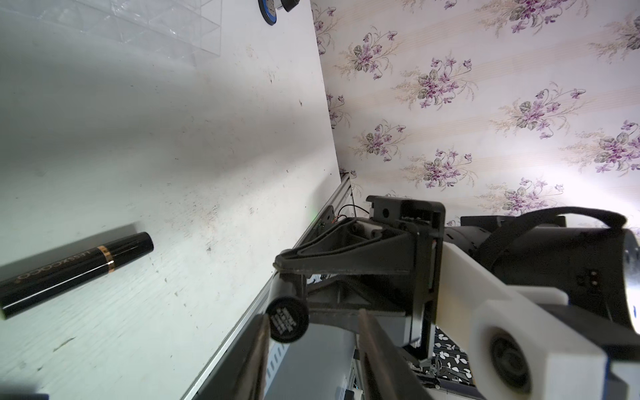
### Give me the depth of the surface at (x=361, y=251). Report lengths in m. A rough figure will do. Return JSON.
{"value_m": 0.13}

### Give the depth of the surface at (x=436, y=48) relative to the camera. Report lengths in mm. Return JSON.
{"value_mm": 586}

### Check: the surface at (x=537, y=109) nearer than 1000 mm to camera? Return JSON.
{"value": true}

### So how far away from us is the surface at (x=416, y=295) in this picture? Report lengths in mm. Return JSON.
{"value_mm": 136}

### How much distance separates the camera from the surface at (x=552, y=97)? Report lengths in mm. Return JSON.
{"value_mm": 543}

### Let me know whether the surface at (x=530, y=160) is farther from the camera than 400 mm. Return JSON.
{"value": true}

